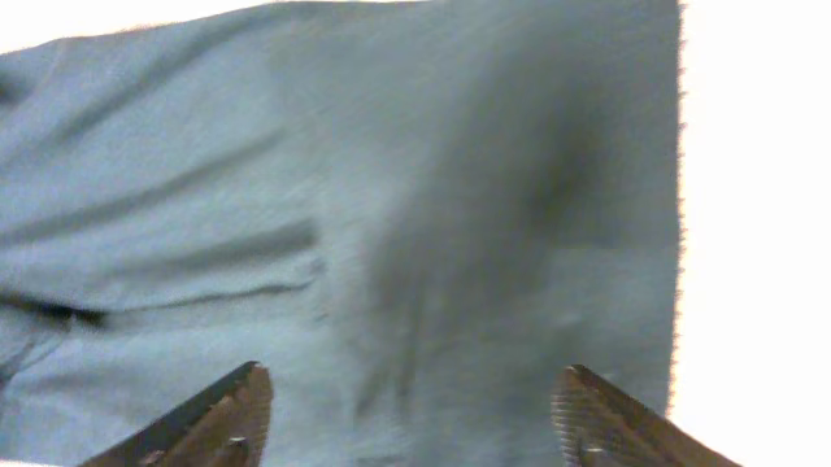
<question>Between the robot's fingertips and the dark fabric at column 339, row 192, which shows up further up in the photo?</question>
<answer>the dark fabric at column 339, row 192</answer>
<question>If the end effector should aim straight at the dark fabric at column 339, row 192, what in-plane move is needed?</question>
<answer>left by 1.2 in and up by 0.5 in</answer>
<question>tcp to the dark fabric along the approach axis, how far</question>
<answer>3.7 in</answer>
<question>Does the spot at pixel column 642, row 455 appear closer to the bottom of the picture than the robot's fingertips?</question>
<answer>yes</answer>
